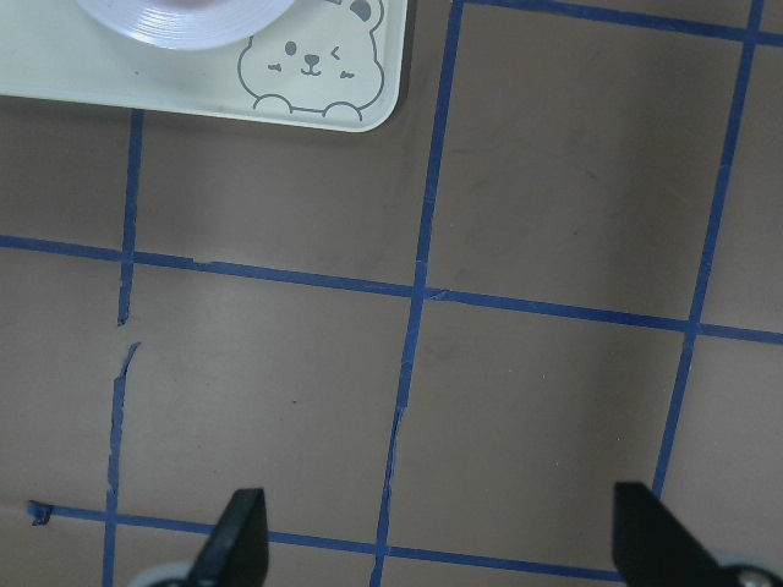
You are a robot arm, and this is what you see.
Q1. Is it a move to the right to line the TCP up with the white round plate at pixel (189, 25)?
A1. Nope

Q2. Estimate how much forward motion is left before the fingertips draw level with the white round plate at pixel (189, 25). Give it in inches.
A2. 12.4 inches or so.

